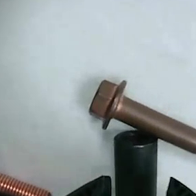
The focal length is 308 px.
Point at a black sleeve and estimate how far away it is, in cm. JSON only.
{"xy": [135, 174], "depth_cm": 12.6}
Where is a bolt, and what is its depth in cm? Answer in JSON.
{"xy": [175, 135], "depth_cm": 12.1}
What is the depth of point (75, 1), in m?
0.115
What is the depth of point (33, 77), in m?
0.128
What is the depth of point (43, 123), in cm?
13.5
